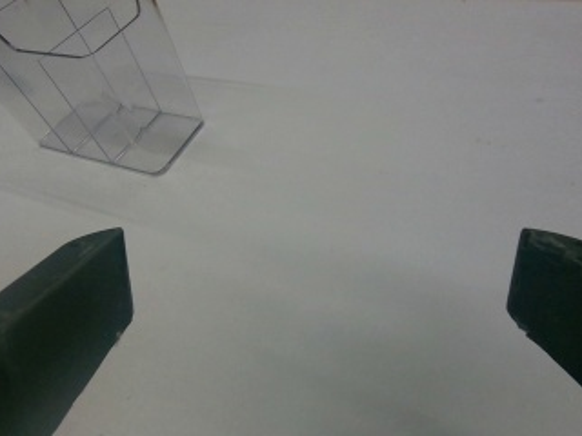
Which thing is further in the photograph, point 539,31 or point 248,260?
point 539,31

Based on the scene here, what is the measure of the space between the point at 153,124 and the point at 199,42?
159 mm

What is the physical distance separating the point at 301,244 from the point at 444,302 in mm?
74

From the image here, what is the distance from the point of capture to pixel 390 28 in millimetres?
320

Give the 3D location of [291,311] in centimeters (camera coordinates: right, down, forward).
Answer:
(0.0, 4.4, 18.4)

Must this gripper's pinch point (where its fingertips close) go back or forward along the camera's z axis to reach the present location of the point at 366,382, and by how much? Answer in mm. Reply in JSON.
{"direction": "forward", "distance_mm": 48}

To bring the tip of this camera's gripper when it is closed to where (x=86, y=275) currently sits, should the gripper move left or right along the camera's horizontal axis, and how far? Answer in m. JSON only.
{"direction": "left", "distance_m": 0.044}

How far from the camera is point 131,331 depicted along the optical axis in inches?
7.52

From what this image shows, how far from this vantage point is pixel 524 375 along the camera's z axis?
6.03 inches

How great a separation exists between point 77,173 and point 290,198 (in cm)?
15.8

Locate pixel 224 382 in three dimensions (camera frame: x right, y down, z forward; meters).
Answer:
(-0.029, 0.071, 0.169)

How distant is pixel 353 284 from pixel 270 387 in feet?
0.196

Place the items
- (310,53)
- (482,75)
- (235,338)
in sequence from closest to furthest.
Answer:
(235,338), (482,75), (310,53)

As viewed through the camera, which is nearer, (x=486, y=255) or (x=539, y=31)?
(x=486, y=255)

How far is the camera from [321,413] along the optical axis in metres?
0.156

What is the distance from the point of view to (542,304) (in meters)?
0.081

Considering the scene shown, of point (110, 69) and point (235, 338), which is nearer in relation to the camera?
point (235, 338)

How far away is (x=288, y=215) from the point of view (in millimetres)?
220

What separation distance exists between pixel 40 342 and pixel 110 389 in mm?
134

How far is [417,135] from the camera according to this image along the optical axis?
9.51 inches

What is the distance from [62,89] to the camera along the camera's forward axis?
0.713ft

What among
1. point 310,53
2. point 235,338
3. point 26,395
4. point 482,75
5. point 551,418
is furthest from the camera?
point 310,53

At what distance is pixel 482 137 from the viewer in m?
0.232

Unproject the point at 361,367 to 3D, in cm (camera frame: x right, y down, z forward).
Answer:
(2.9, 6.2, 16.4)

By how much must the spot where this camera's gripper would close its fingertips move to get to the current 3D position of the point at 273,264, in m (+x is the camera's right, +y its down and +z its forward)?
(-0.015, 0.017, 0.089)

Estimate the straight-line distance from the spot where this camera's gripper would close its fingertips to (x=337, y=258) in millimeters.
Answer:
88
